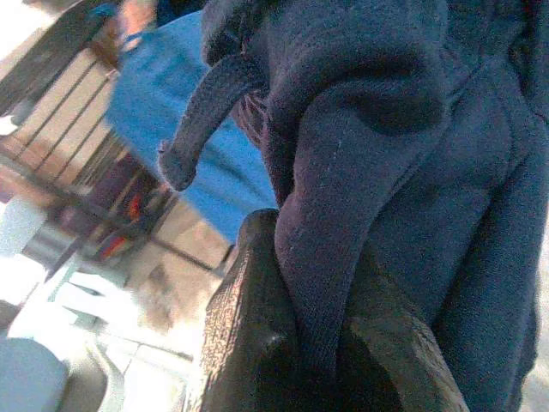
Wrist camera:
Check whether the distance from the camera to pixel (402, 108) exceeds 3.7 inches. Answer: no
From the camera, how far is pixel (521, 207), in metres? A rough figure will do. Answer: about 0.10 metres
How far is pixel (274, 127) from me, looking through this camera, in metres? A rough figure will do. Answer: about 0.07 metres
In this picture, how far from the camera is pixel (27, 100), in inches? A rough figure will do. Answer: about 25 inches
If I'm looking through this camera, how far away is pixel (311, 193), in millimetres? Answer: about 62 millimetres
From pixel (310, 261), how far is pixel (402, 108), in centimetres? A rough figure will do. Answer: about 3 centimetres
